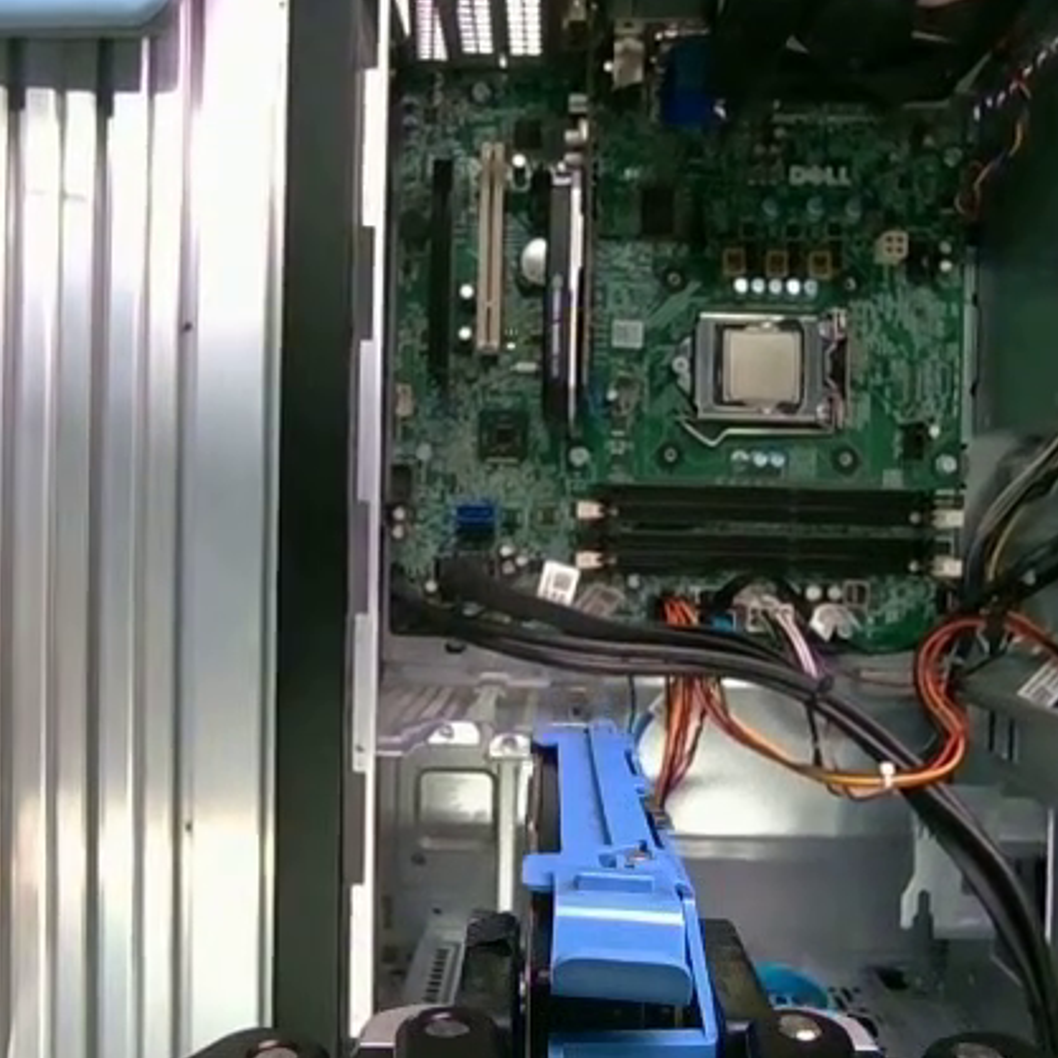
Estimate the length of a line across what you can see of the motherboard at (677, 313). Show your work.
Actual size: about 21.1 cm
Endpoints: (664, 592), (688, 83)
Apparent size = sqrt((688 - 664)^2 + (592 - 83)^2) = 510 px
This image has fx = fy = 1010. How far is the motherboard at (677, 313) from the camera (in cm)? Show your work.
Depth = focal length * actual size / apparent size = 1010 * 21.1 / 510 = 41.8 cm
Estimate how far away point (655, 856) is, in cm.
15.7
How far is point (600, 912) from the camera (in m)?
0.132
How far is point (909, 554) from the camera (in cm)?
42.2
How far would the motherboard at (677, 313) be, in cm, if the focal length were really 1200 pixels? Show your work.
Depth = focal length * actual size / apparent size = 1200 * 21.1 / 510 = 49.6 cm
